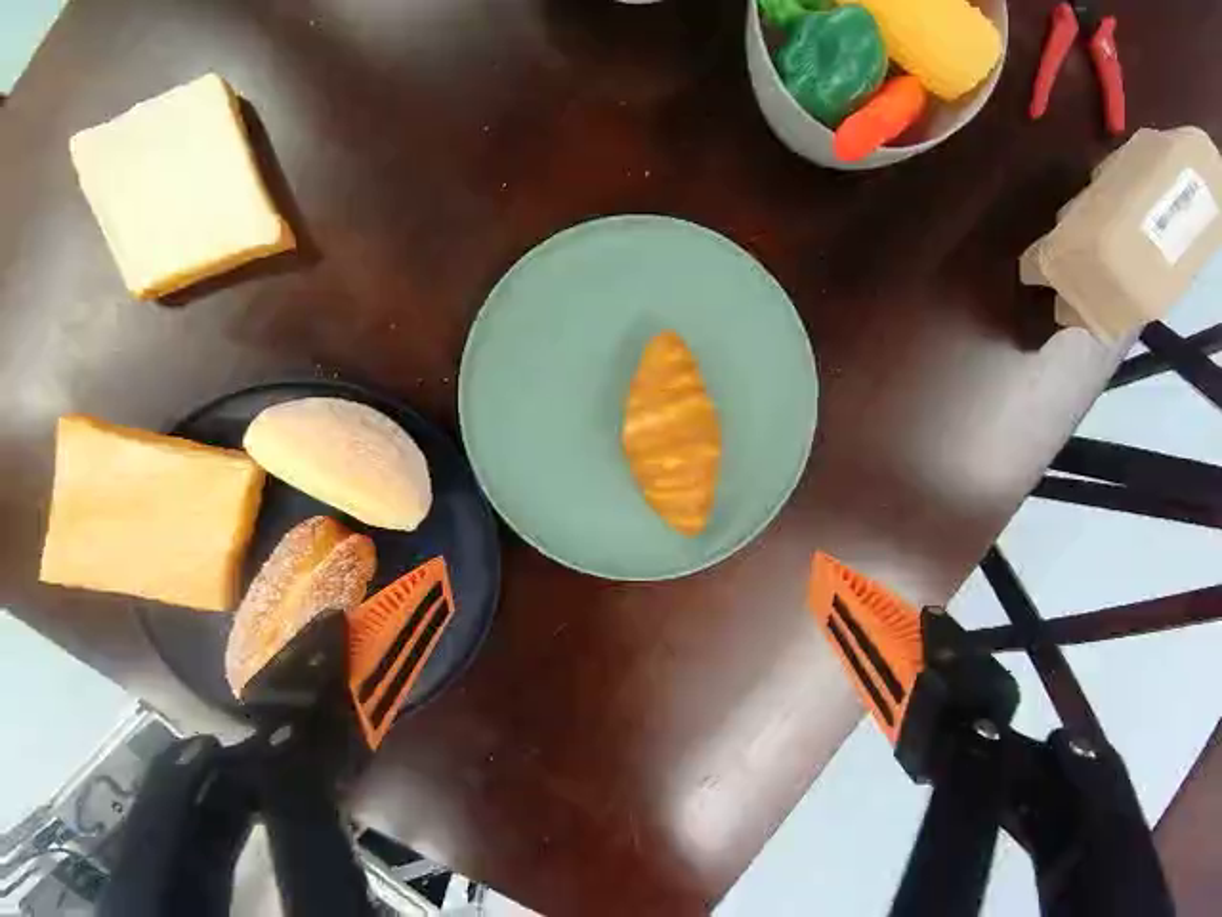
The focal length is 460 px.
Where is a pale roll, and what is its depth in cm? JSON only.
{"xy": [346, 461], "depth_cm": 27.2}
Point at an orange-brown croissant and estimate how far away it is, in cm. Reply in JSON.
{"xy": [669, 432], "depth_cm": 30.8}
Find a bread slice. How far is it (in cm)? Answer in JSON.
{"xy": [151, 512], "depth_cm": 28.4}
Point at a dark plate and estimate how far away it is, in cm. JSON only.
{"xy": [474, 608], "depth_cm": 34.0}
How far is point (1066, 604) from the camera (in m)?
1.192
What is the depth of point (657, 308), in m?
0.313
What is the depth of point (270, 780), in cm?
9.3
